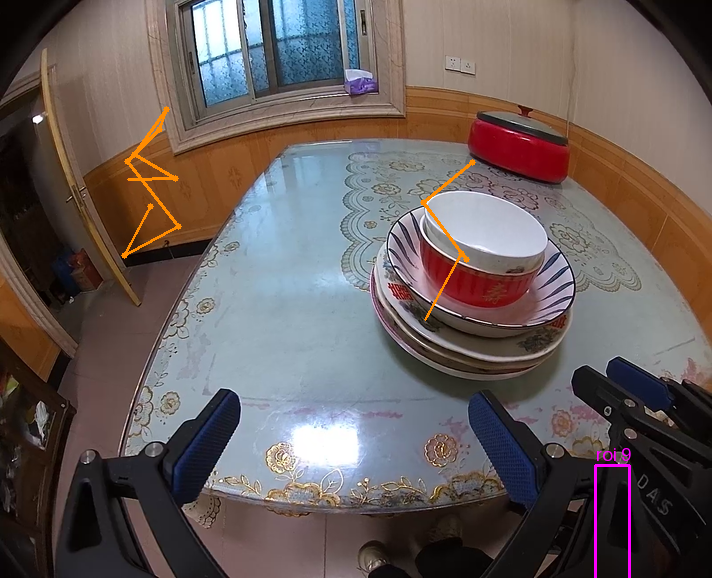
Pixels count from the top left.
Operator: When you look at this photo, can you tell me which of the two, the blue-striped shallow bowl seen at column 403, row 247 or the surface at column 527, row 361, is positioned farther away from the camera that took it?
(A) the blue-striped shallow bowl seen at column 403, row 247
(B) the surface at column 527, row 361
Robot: A
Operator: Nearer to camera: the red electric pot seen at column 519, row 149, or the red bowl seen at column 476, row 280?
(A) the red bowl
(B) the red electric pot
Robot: A
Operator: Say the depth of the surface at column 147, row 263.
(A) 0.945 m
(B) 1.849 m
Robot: B
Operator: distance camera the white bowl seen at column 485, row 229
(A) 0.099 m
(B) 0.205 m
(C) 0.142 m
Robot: B
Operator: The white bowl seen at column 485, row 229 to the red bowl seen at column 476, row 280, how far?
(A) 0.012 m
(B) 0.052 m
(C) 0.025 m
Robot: B
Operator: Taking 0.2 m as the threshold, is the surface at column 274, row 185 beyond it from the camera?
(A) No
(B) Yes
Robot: B
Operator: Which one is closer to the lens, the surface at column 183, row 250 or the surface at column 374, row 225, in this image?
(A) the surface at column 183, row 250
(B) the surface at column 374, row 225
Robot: B
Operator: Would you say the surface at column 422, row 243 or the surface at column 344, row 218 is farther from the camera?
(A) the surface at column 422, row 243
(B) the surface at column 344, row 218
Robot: B
